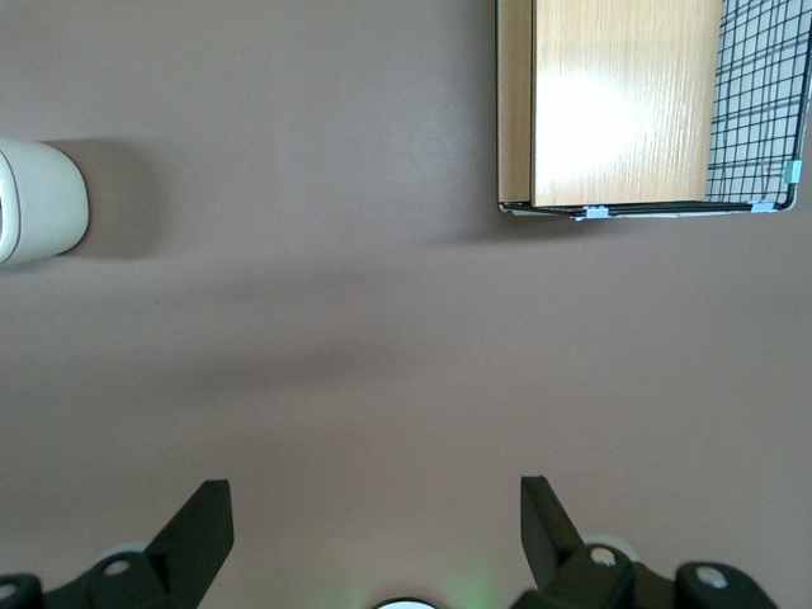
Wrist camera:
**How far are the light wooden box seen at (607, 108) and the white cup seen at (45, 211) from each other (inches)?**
Best guess: 21.5 inches.

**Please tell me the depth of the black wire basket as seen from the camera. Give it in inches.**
The black wire basket sits about 15.0 inches away.

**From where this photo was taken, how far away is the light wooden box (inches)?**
I'd say 16.5 inches.

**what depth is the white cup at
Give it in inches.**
It's roughly 19.1 inches from the lens.

